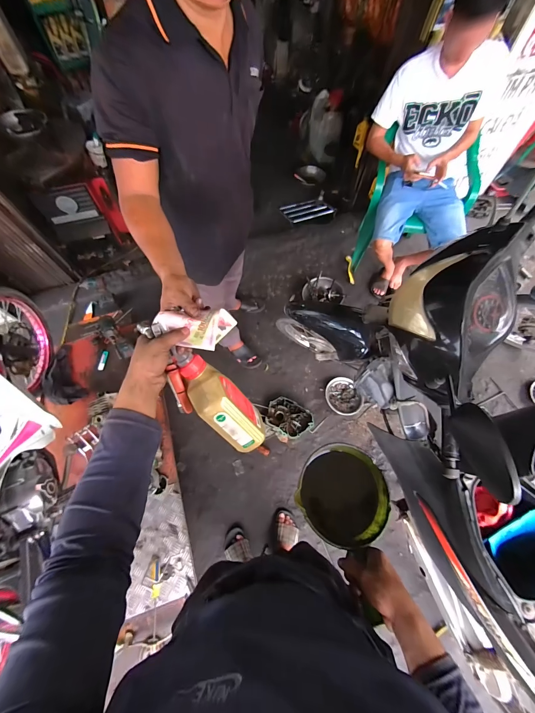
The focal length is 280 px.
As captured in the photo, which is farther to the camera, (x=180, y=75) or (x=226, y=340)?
(x=226, y=340)

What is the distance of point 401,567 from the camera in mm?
1252

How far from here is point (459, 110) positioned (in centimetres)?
127.2

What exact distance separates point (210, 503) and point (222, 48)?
5.152 ft

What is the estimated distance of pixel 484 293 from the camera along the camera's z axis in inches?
22.82

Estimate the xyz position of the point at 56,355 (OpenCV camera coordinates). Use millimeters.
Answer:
(-1133, -6, 1484)

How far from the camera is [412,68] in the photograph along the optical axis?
122.6cm

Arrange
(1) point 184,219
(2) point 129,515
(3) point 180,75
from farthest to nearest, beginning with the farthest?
(1) point 184,219
(3) point 180,75
(2) point 129,515

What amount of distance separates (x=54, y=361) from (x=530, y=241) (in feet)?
6.282

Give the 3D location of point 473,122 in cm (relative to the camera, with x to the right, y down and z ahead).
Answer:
(98.3, -111.6, 131.5)

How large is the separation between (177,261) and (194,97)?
341 millimetres

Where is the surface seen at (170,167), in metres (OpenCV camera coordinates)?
(-0.226, -0.438, 0.641)

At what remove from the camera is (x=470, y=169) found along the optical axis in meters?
1.441

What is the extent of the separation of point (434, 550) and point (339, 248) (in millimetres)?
1826

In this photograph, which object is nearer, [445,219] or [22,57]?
[445,219]

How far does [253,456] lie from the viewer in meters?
1.416

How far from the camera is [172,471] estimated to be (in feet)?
4.072

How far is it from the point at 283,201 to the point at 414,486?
7.798 ft

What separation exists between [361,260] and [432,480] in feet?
4.660

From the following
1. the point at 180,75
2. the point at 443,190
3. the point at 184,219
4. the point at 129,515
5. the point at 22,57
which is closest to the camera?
the point at 129,515

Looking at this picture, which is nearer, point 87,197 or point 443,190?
point 443,190

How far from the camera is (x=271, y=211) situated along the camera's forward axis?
2295 mm

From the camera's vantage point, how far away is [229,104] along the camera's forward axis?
0.621m
